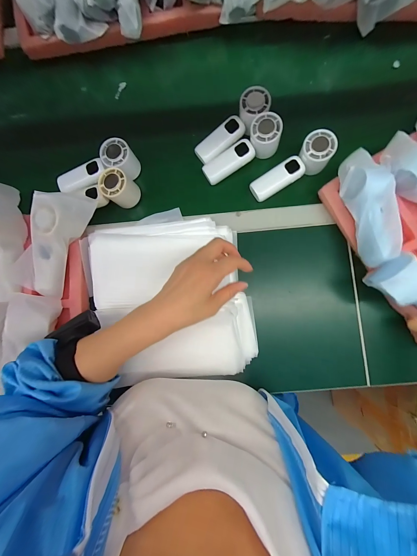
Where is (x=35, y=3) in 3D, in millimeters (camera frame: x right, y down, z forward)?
(-318, -504, 402)

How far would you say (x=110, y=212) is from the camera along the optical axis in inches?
17.05

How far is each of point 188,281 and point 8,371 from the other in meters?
0.229

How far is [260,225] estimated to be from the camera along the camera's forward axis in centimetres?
42.1

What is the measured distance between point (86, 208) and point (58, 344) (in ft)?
0.680

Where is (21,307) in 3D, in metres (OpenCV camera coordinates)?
(-0.289, 0.046, 0.339)

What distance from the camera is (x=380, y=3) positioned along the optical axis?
0.402m

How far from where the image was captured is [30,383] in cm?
24.3

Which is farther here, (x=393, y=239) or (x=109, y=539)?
(x=393, y=239)

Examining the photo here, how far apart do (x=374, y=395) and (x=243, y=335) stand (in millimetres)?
652

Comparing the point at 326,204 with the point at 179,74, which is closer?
the point at 326,204

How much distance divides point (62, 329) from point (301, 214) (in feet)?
1.465

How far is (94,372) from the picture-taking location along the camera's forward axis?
263mm

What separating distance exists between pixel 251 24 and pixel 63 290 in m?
0.660

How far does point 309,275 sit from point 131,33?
1.896 ft

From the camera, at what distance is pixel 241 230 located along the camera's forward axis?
0.415m

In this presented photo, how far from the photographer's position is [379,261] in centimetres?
34.1

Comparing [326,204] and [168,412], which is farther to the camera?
[326,204]

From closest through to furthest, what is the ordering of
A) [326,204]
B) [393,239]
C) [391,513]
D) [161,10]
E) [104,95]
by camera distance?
[391,513], [393,239], [326,204], [161,10], [104,95]

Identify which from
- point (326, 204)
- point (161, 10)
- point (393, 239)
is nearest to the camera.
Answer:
point (393, 239)

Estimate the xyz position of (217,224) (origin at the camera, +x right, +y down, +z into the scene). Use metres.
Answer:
(0.017, -0.099, 0.406)

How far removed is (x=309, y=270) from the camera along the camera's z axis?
0.421 m

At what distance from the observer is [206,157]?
41.5 cm
